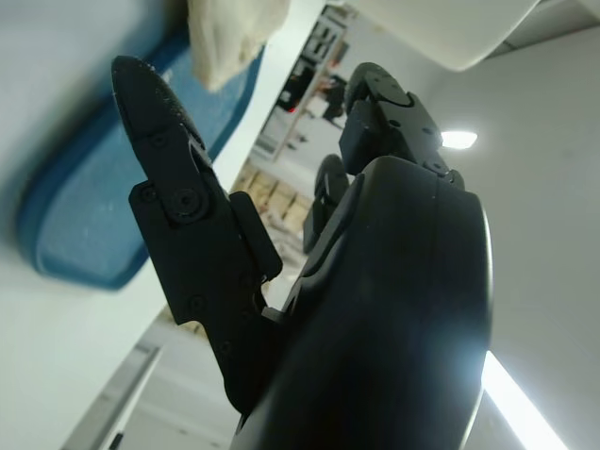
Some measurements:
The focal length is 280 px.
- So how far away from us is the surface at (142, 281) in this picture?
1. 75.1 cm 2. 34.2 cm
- 2
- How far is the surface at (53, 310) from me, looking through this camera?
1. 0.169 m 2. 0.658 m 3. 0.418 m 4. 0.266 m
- 1
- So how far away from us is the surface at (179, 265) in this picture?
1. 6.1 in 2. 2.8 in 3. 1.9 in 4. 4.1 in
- 2
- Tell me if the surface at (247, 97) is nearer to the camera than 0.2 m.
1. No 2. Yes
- 1
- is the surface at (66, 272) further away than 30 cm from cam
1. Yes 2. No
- 2
